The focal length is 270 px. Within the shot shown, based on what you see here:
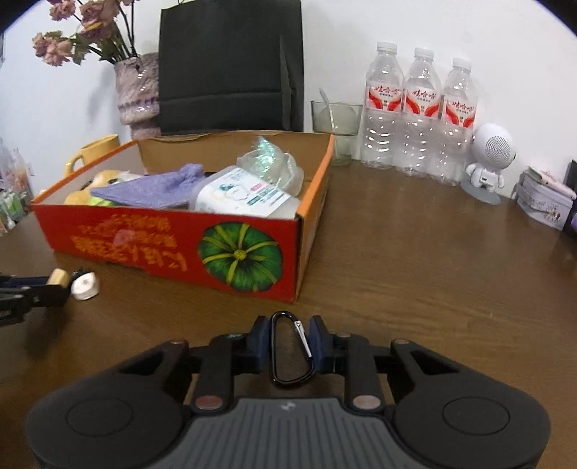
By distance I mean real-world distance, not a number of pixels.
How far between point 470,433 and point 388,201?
32.7cm

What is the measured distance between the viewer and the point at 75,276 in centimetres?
19.7

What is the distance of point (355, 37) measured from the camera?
1.101 feet

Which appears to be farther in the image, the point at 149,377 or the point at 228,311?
the point at 228,311

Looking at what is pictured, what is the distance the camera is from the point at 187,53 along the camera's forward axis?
33.6 cm

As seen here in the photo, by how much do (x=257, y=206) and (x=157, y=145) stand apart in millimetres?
300

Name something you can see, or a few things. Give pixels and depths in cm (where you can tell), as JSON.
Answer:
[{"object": "white robot figurine", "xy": [489, 162], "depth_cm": 32.9}, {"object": "roll", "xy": [60, 278]}, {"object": "black carabiner", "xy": [290, 352], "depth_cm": 15.3}, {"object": "bottles", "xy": [420, 108], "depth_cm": 33.3}, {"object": "black paper bag", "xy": [231, 65], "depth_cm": 33.3}]

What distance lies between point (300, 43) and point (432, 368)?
1.622ft

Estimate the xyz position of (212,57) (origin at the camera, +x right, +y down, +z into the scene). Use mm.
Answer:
(-127, -330, 332)

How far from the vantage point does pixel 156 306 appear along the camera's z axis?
0.188m

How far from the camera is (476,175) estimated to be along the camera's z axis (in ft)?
1.196

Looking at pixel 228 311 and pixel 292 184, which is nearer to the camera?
pixel 228 311

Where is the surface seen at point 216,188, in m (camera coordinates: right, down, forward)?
(-0.057, -0.055, 0.199)

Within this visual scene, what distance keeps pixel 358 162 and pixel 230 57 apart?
11.21 inches

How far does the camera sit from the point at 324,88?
1.360ft

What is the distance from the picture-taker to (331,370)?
3.66 inches

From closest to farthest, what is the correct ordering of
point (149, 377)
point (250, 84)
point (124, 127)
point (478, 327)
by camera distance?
point (149, 377) < point (478, 327) < point (250, 84) < point (124, 127)

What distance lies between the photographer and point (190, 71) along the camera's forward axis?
0.355 m
